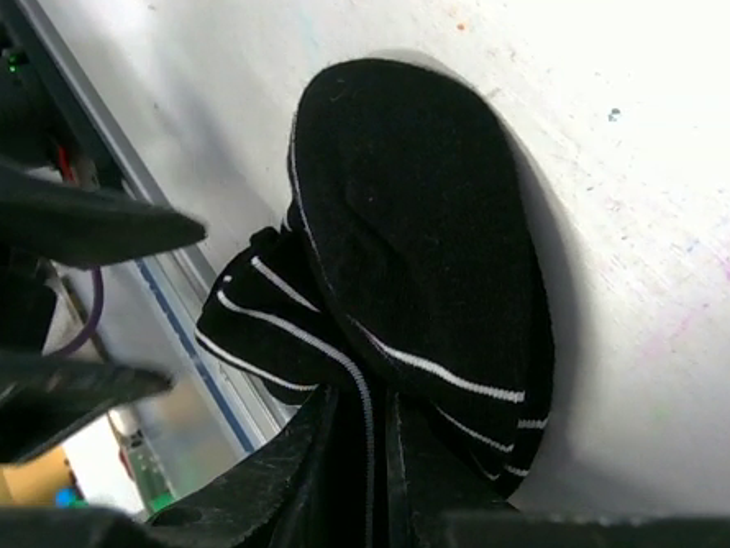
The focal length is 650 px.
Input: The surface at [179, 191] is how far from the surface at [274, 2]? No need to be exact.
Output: Taking depth into account, the surface at [274, 2] and the surface at [179, 191] are 129 mm apart.
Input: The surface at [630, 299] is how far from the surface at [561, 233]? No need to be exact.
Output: Taking depth into account, the surface at [561, 233] and the surface at [630, 299] are 13 mm apart.
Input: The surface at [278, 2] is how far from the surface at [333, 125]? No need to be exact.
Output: Taking depth into account, the surface at [333, 125] and the surface at [278, 2] are 38 mm apart.
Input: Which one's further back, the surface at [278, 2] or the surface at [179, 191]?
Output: As for the surface at [278, 2] and the surface at [179, 191], the farther away is the surface at [179, 191].
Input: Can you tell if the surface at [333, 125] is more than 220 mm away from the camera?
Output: Nope
